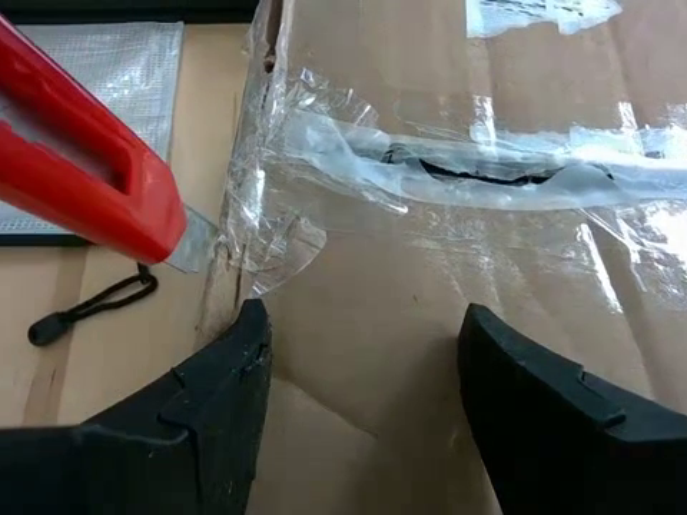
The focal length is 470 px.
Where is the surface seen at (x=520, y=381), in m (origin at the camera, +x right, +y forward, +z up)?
(0.029, 0.078, -0.020)

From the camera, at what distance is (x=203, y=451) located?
0.200 ft

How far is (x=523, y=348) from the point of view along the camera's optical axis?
85 millimetres

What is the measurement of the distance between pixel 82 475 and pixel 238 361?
1.61 inches

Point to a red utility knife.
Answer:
[17, 129]

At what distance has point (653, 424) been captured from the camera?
2.40 inches

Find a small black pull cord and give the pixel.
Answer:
[89, 309]

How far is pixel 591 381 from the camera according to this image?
0.240 feet

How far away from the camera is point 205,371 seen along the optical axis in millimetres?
73

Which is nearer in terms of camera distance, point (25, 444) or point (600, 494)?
point (25, 444)

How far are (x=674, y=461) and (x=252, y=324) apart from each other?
2.74 inches

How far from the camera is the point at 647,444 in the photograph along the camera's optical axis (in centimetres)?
5.3

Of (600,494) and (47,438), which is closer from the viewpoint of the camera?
(47,438)

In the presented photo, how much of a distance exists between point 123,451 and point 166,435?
13mm

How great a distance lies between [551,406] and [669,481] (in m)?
0.020

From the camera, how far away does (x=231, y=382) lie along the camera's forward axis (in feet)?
0.233

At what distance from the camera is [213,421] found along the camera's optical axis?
6.4cm

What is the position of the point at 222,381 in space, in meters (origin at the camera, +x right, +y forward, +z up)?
(-0.018, 0.069, -0.019)
